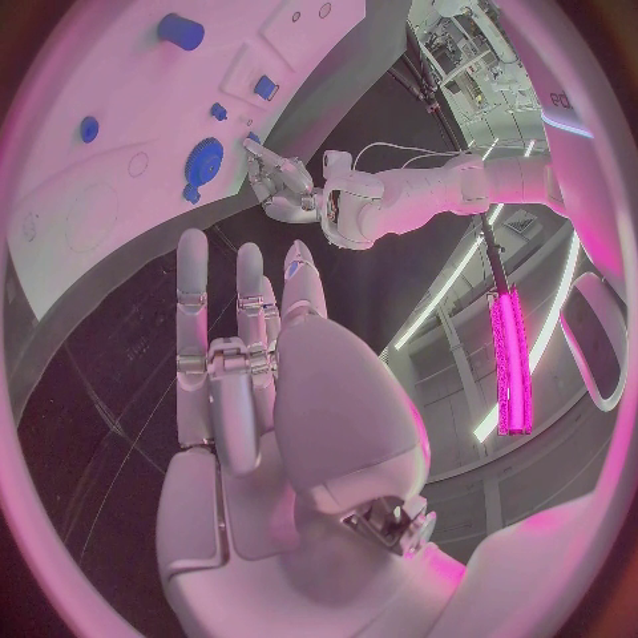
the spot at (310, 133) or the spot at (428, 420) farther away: spot at (428, 420)
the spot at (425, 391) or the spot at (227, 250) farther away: spot at (425, 391)
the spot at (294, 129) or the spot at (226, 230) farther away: spot at (226, 230)
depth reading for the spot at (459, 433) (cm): 192.9
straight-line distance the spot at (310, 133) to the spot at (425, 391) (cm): 313.2
